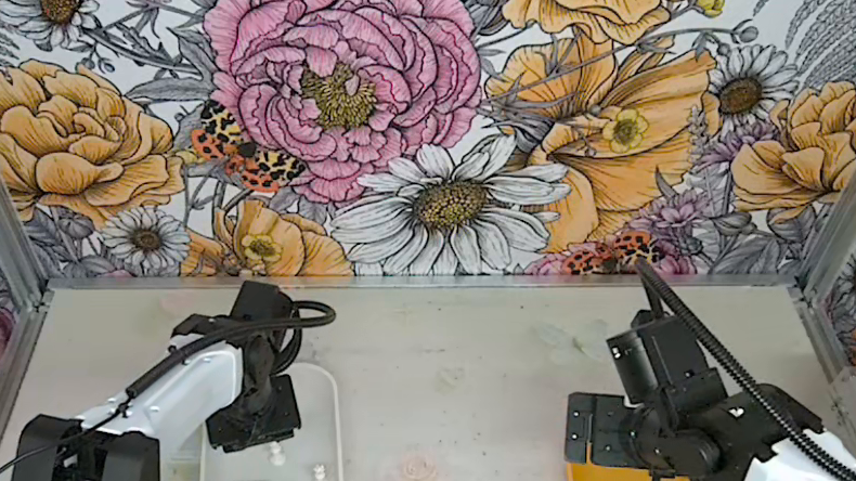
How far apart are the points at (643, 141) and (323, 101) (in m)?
0.431
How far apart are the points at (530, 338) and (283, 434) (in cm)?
43.9
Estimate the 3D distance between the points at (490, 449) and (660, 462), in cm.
41.0
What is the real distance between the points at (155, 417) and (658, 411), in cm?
38.7
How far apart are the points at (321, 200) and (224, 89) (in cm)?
20.8
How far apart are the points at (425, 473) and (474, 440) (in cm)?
8.2
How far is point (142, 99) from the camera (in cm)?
105.7
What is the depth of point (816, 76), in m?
1.039
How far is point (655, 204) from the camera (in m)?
1.191
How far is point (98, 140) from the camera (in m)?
1.099
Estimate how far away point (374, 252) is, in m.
1.253
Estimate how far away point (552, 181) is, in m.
1.157
